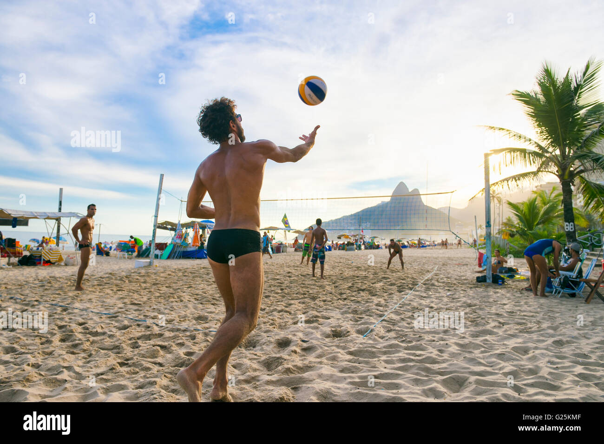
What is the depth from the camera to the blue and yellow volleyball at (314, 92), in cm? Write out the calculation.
Edges: (312, 75), (312, 105)
Physical size across the line of sight ~ 29.4 cm
Size in the image = 105 - 75 = 30 px
Focal length ~ 310 px
Depth = focal length * physical size / size in the image = 310 * 29.4 / 30 = 303.8 cm
